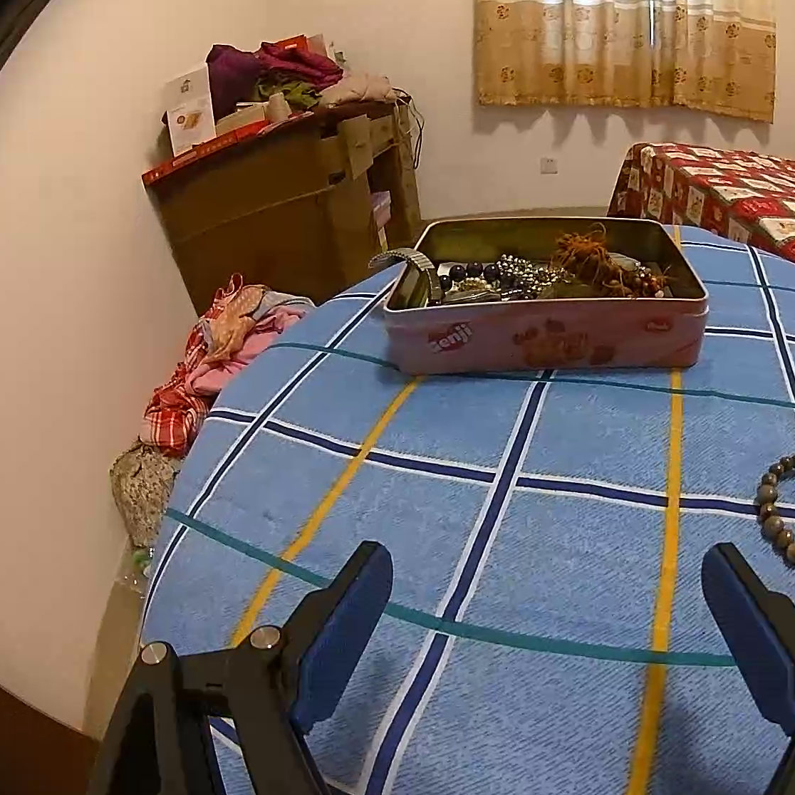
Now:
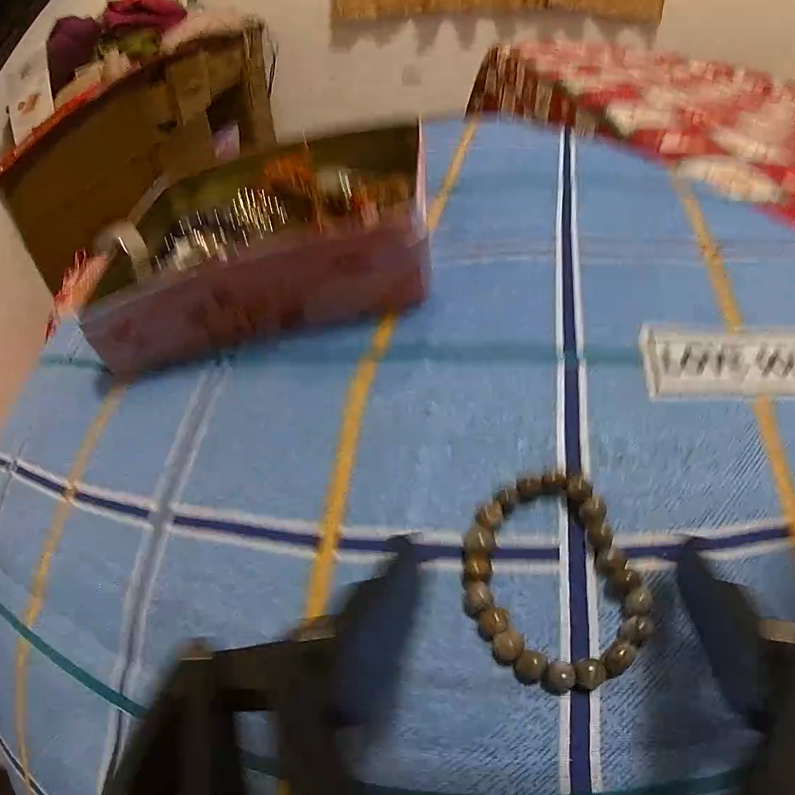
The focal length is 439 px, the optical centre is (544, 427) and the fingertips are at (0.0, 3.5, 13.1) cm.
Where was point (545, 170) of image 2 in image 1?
[744, 274]
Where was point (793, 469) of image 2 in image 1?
out of view
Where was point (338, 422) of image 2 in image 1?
[663, 429]
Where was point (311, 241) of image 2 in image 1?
[631, 301]
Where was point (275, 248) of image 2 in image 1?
[601, 298]
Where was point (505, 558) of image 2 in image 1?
[785, 513]
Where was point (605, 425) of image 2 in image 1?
out of view
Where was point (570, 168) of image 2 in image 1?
[763, 274]
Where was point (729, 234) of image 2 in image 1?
out of view
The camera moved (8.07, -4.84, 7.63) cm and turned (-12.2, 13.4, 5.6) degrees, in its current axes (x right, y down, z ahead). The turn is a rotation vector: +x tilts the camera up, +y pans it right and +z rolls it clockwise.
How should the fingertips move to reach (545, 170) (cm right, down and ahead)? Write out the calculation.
Match in image 1: (744, 274)
Lens distortion: too large to triangulate
Depth by eye ≈ 26.0 cm
Right of the camera ≈ 0.0 cm
Down from the camera ≈ -17.3 cm
From the fingertips = (right, down, depth) - fingertips = (0.0, -17.3, 26.0) - (0.0, 3.5, 13.1) = (0.0, -20.8, 12.9) cm
Between the fingers? no
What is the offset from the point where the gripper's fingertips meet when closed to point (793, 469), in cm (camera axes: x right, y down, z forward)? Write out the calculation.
Match in image 1: out of view, so can't triangulate
Depth by eye ≈ 14.6 cm
Right of the camera ≈ 9.4 cm
Down from the camera ≈ 1.6 cm
From the fingertips = (right, down, depth) - fingertips = (9.4, 1.6, 14.6) - (0.0, 3.5, 13.1) = (9.4, -1.9, 1.5) cm
Between the fingers? no
